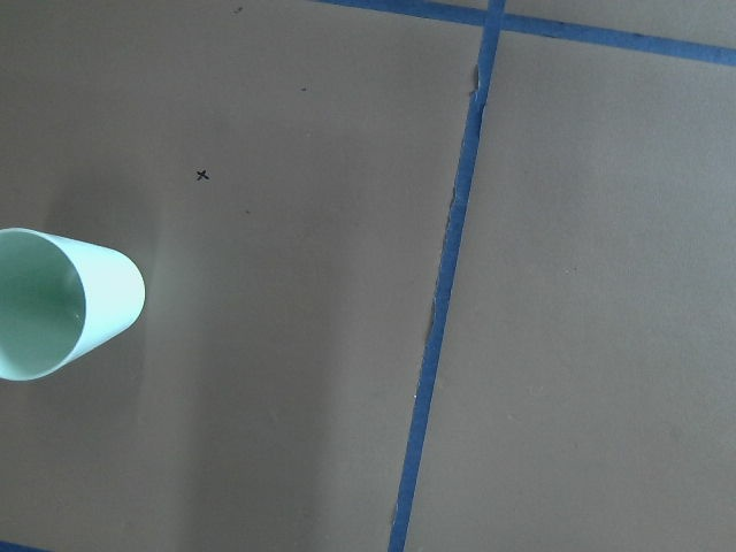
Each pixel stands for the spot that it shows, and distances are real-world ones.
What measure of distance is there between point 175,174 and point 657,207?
0.304 m

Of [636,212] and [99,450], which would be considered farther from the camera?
[99,450]

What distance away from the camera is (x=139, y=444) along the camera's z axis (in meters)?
0.351

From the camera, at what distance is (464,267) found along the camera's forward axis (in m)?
0.336

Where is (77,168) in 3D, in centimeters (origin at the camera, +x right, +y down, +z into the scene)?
(-18.9, -6.9, 34.4)

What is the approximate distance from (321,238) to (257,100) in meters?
0.096

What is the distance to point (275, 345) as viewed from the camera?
34.4 centimetres

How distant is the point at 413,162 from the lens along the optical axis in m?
0.334

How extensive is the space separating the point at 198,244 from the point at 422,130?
160mm

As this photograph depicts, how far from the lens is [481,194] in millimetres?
333

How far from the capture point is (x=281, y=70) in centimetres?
33.5

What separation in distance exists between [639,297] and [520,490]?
0.144 m

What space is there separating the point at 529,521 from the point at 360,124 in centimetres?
27.5

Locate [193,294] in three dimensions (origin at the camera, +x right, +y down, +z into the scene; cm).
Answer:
(-11.4, 1.3, 34.5)

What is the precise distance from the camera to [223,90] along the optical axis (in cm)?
33.8

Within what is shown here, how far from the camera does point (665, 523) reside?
337 millimetres

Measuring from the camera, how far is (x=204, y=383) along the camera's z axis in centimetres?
34.7

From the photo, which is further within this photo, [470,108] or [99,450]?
[99,450]

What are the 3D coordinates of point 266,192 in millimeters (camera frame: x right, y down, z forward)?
(-66, -52, 340)

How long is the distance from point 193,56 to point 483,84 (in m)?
0.184
